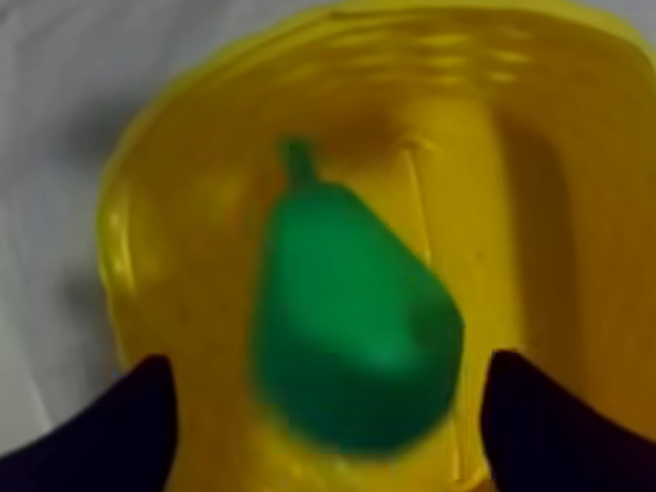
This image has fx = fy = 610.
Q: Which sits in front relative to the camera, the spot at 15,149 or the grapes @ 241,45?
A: not in the image
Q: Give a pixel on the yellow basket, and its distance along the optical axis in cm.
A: 606,185, 22cm
